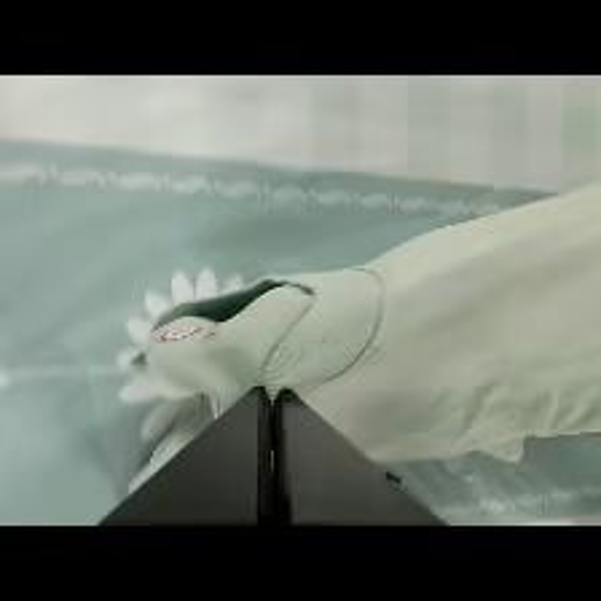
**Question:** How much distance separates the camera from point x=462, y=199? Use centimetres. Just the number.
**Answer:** 50.1

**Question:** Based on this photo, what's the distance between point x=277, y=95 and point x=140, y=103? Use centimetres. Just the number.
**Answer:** 9.5

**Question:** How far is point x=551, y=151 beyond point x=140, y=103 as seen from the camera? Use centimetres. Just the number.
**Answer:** 12.3

